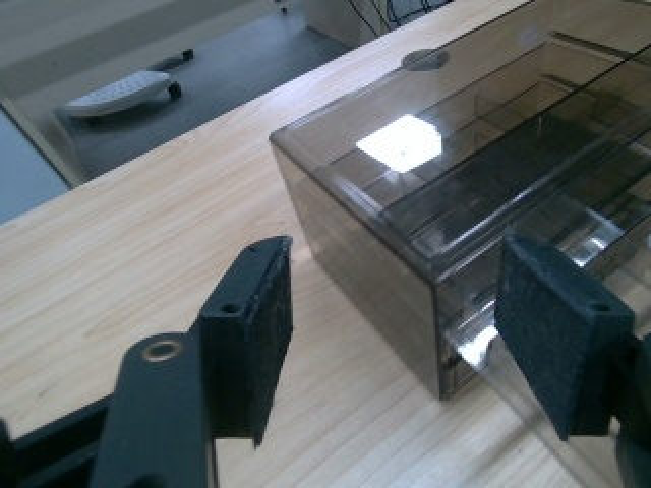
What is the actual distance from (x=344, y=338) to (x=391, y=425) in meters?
0.058

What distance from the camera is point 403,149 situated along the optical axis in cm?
29.2

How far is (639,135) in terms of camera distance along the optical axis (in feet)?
0.597

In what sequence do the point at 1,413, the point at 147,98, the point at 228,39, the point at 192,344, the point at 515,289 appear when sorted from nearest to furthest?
the point at 192,344
the point at 515,289
the point at 1,413
the point at 147,98
the point at 228,39

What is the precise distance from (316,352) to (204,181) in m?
0.206

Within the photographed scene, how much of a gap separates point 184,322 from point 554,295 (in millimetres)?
260

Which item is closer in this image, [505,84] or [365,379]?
[365,379]

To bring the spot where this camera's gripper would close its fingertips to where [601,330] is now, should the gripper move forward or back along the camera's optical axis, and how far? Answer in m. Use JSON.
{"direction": "back", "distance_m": 0.045}

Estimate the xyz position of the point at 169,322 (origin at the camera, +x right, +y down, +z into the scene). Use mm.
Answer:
(-103, 52, 299)

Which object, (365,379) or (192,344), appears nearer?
(192,344)

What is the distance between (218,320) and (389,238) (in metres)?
0.106

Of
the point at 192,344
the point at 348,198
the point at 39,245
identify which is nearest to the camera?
the point at 192,344

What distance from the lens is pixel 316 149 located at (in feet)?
0.838

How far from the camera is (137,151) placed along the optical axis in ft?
5.256

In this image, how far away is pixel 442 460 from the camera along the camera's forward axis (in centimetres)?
20.7

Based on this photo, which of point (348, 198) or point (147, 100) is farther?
point (147, 100)

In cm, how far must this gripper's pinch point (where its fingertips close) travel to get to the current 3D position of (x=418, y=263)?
4.8

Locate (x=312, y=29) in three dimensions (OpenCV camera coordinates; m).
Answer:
(-0.058, -0.986, 2.027)

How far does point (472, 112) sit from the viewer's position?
0.310 m

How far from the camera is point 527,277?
0.088 meters

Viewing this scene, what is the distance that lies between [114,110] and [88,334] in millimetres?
1662

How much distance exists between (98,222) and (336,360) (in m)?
0.255

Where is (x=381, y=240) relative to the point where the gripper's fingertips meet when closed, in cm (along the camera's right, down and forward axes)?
(0.6, -0.9, 6.0)

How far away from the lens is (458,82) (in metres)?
0.290

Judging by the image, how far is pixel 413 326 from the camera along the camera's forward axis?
192 millimetres

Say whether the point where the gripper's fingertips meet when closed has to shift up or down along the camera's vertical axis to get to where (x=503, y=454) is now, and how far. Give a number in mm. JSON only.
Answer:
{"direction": "down", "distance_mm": 92}

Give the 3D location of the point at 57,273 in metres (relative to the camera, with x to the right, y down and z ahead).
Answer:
(-0.208, 0.023, 0.355)
